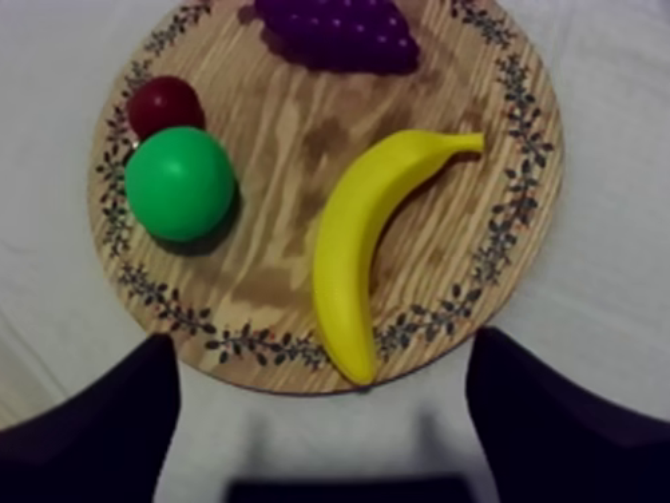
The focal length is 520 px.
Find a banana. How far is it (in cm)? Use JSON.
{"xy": [365, 248], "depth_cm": 29.3}
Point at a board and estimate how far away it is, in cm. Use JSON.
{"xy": [282, 161], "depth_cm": 35.0}
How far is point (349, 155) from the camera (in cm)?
33.8
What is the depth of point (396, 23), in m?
0.330
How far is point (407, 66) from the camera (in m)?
0.335
